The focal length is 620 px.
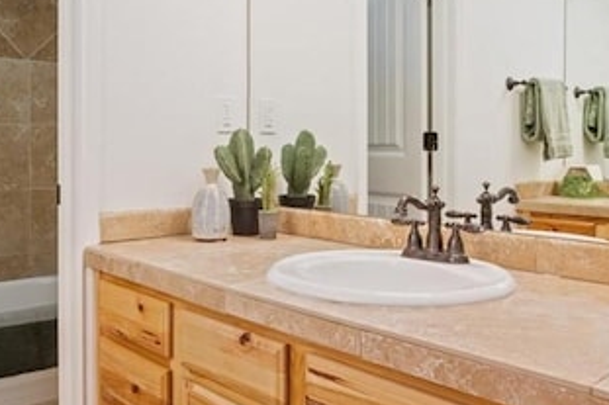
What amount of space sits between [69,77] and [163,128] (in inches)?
12.8

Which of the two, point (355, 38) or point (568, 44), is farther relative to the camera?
point (355, 38)

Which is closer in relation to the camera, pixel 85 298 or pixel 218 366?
pixel 218 366

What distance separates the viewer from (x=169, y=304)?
1.44m

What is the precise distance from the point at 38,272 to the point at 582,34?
9.12 feet

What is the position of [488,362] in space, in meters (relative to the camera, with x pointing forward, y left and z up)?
(0.86, -0.24, -0.21)

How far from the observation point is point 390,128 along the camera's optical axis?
1.80m

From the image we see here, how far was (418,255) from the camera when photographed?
1480 mm

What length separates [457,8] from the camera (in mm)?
1613

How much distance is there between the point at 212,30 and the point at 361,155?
25.6 inches

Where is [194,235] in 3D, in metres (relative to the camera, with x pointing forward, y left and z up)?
(1.83, 0.33, -0.09)

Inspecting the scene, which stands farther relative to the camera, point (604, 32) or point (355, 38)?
point (355, 38)

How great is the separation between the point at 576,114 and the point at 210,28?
1.14 metres

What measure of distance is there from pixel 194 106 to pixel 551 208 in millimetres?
1089

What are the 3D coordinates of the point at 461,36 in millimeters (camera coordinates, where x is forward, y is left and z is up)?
(1609, -397, 430)

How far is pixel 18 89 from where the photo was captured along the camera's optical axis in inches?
120

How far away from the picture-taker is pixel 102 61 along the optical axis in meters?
1.72

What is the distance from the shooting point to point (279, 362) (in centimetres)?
117

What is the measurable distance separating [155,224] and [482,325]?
3.75 feet

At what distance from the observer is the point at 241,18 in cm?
210

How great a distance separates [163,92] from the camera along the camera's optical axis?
1880 millimetres

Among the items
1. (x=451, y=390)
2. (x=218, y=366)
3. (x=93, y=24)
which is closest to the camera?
(x=451, y=390)

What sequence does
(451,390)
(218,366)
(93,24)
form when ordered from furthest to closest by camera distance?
(93,24) → (218,366) → (451,390)
